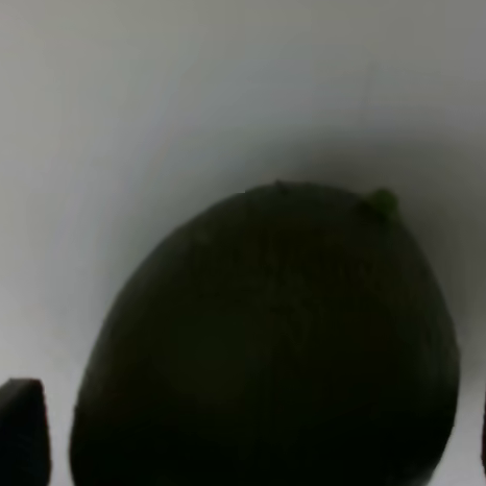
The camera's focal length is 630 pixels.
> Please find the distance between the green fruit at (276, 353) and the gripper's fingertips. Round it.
Straight-line range from the fingertips to the green fruit at (276, 353): 3 cm.
